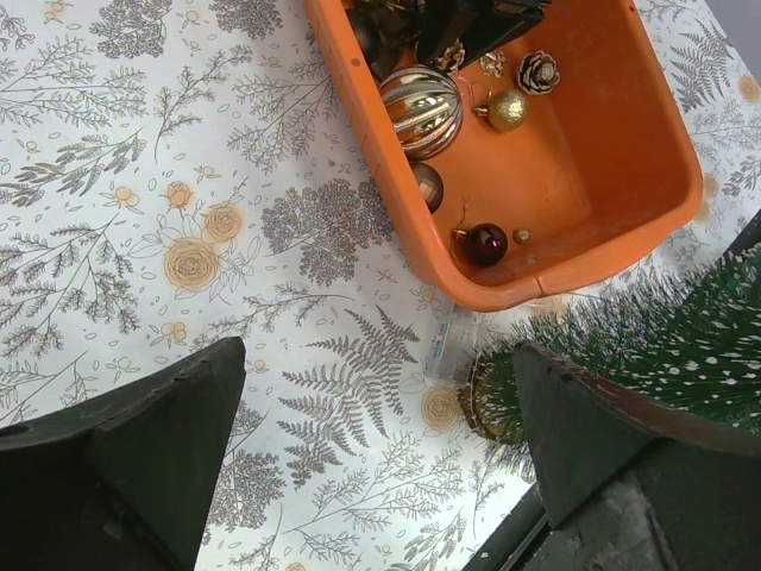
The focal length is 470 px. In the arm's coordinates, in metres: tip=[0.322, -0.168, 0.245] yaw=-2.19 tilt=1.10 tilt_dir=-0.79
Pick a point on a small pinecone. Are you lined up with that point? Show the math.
Small pinecone: at (538, 70)
Spot straight below the gripper: (284, 369)
Offset right in the picture: about 0.222 m
Offset up in the picture: about 0.292 m
Picture right, in the arm's axes = (cos(yaw), sin(yaw)) = (cos(-2.19), sin(-2.19)) = (-0.580, -0.814)
Picture up, in the arm's axes = (-sin(yaw), cos(yaw)) = (0.814, -0.580)
Move = offset right * picture right + offset up * picture up = 0.222 * (-0.580, -0.814) + 0.292 * (0.814, -0.580) = (0.109, -0.350) m
Target = tip + move = (0.322, -0.168) + (0.109, -0.350) = (0.431, -0.518) m
Distance to move = sqrt(0.109^2 + (-0.350)^2) = 0.367 m
Lined up (within 0.02 m)? 0.367 >= 0.02, so no
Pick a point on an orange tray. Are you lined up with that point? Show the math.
Orange tray: at (598, 173)
Spot straight below the gripper: (284, 369)
Offset right in the picture: about 0.295 m
Offset up in the picture: about 0.200 m
Picture right, in the arm's axes = (cos(yaw), sin(yaw)) = (cos(-2.19), sin(-2.19)) = (-0.580, -0.814)
Picture up, in the arm's axes = (-sin(yaw), cos(yaw)) = (0.814, -0.580)
Move = offset right * picture right + offset up * picture up = 0.295 * (-0.580, -0.814) + 0.200 * (0.814, -0.580) = (-0.008, -0.356) m
Target = tip + move = (0.322, -0.168) + (-0.008, -0.356) = (0.314, -0.524) m
Distance to move = sqrt((-0.008)^2 + (-0.356)^2) = 0.356 m
Lined up (within 0.02 m)? 0.356 >= 0.02, so no
